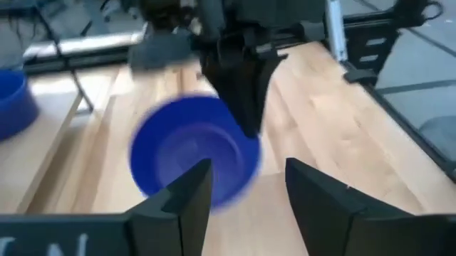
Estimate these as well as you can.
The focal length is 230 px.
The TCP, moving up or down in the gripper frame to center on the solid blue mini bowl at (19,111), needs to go 27mm down.
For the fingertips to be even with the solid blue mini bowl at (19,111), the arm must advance 205mm.
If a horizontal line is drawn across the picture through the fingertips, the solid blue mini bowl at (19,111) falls above it.
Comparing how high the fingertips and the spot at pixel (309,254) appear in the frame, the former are higher.
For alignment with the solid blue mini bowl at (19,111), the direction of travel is left.
